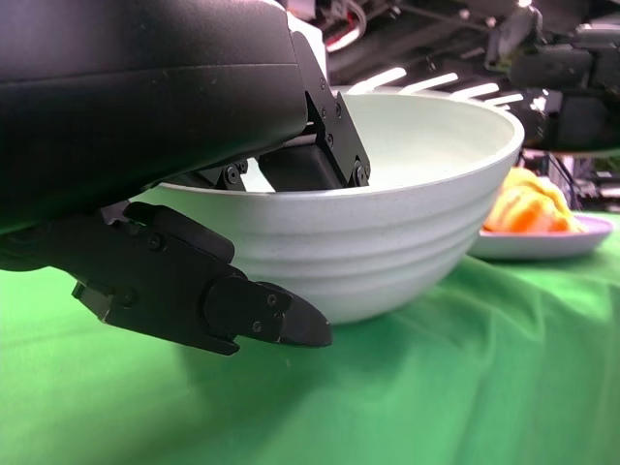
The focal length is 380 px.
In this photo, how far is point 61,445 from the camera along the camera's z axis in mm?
118

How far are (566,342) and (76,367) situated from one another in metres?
0.231

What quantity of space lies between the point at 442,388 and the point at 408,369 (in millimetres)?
15

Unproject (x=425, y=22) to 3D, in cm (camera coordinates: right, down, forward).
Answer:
(157.2, -302.6, 538.2)

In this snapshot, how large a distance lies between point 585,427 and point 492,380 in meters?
0.039

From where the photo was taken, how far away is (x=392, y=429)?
0.123 m

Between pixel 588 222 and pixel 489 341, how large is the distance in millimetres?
273

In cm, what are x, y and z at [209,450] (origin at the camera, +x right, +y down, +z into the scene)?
(-3.3, 6.6, 11.5)

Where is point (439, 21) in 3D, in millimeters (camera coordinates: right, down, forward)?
(1757, -3023, 5351)

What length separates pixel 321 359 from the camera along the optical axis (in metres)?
0.163

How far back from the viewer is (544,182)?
1.199 feet

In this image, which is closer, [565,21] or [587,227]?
[587,227]

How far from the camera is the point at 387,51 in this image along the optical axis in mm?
5727

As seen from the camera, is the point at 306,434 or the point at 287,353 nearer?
the point at 306,434

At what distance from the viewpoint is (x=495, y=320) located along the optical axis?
192mm

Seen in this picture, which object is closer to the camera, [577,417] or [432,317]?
[577,417]

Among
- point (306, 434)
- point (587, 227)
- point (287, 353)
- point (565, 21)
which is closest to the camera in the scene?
point (306, 434)

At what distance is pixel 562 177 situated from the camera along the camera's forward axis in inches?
96.16

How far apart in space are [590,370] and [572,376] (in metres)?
0.013

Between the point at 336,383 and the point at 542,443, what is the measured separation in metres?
0.079

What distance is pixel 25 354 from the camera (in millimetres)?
179

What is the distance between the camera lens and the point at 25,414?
133 millimetres

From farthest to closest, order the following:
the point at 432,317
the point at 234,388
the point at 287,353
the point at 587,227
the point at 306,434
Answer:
the point at 587,227 → the point at 432,317 → the point at 287,353 → the point at 234,388 → the point at 306,434
